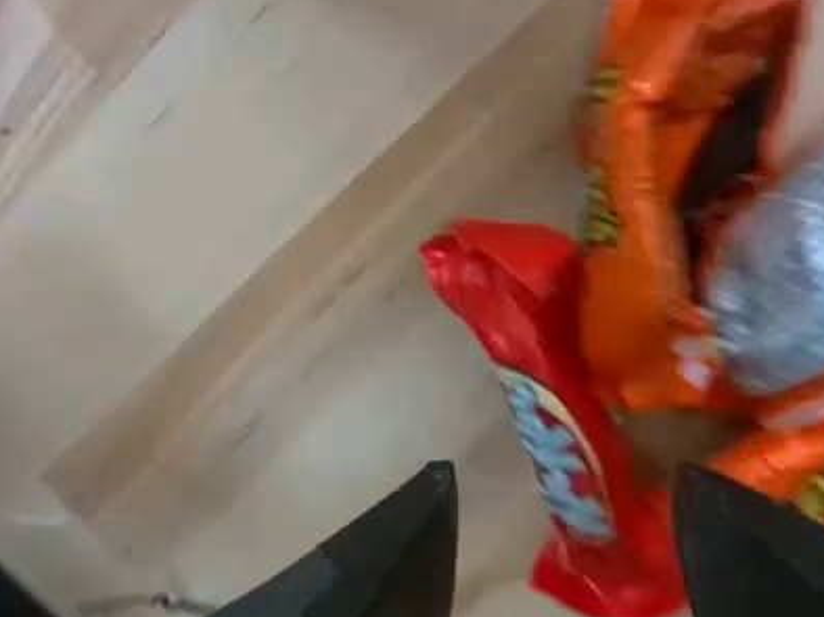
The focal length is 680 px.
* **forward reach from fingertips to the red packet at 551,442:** 14mm
